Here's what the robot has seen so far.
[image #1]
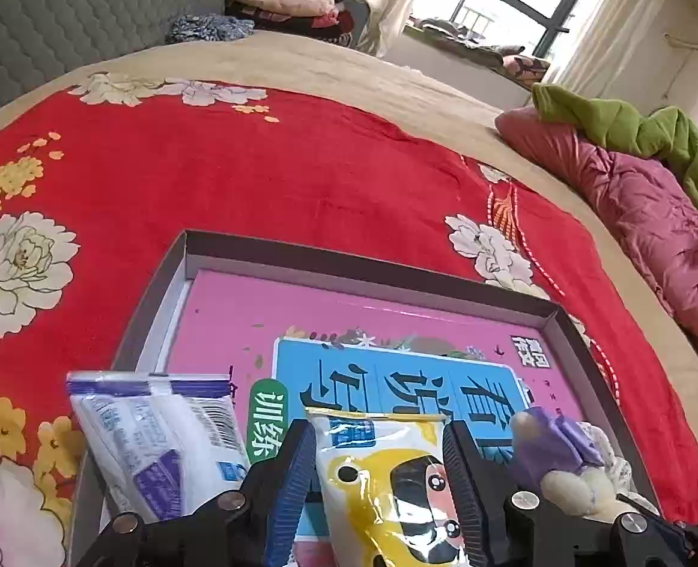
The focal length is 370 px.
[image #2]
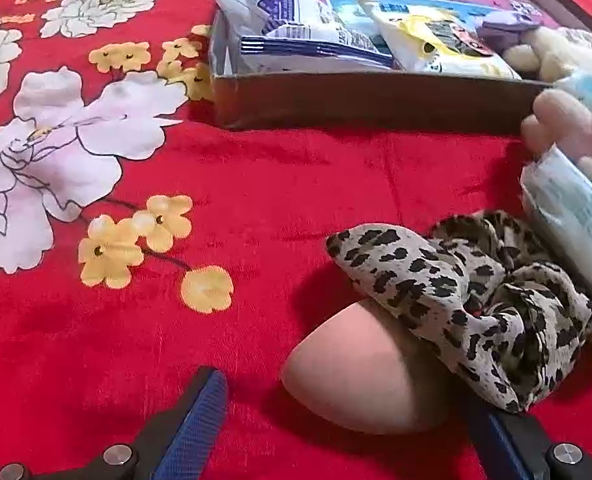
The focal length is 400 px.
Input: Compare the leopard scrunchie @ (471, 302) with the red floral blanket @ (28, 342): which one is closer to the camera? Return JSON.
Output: {"answer": "leopard scrunchie"}
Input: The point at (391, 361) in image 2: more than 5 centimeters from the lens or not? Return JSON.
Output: {"answer": true}
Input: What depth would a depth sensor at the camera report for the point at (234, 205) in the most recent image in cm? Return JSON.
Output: {"answer_cm": 15.7}
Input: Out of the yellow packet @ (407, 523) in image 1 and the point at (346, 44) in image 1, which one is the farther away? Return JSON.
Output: {"answer": "point at (346, 44) in image 1"}
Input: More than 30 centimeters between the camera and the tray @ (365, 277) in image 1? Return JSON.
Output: {"answer": false}
